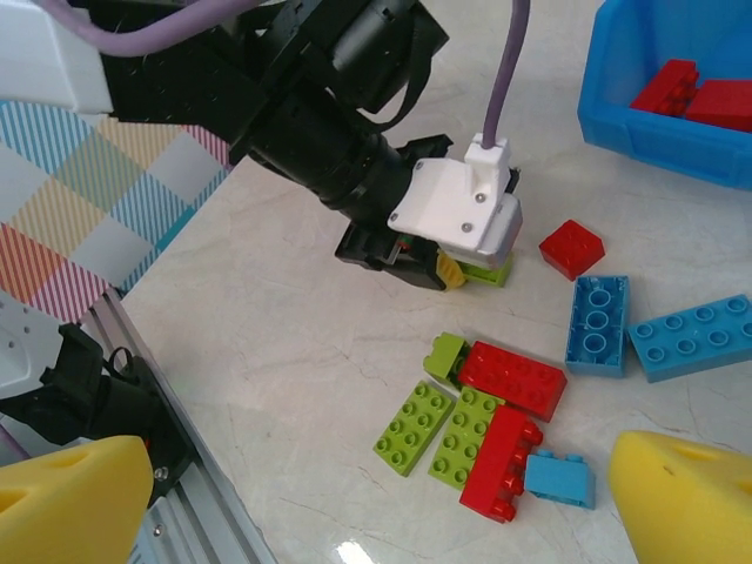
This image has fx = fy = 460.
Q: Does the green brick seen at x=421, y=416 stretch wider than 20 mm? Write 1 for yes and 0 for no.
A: 1
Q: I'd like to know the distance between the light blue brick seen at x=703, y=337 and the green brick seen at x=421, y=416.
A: ~18.0 cm
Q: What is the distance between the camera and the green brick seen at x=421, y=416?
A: ~33.1 cm
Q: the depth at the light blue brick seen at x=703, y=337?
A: ~26.0 cm
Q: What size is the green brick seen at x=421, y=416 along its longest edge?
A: ~6.3 cm
